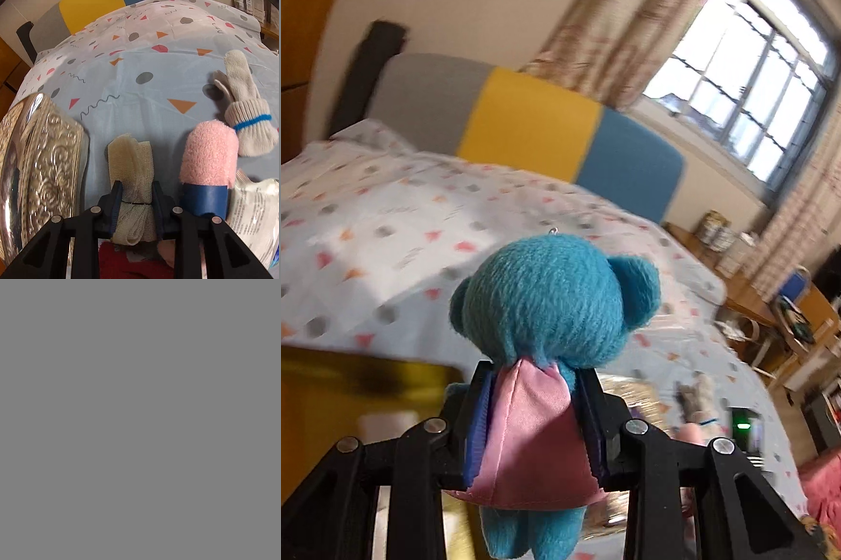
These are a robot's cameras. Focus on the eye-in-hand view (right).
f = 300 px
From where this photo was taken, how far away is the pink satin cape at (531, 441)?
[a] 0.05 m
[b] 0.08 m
b
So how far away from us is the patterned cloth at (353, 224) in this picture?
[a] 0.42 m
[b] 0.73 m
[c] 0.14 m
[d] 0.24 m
a
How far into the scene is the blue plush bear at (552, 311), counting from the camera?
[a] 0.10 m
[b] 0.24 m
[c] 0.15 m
a
